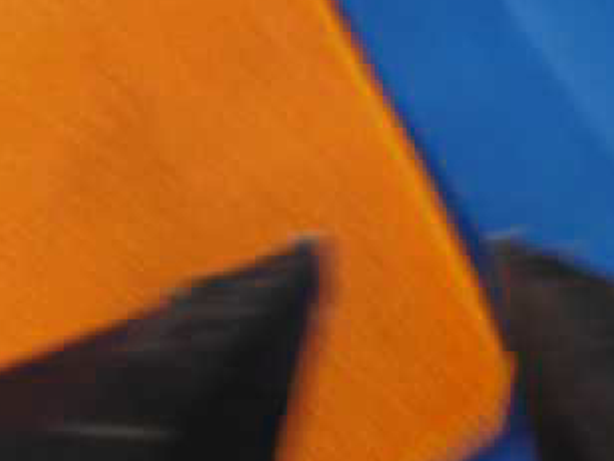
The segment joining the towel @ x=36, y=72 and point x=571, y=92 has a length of 130 mm.
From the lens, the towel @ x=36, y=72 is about 323 mm away.
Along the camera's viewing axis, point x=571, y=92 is 301 mm out.
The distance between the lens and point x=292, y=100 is 310 mm.
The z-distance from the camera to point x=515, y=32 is 309 mm.
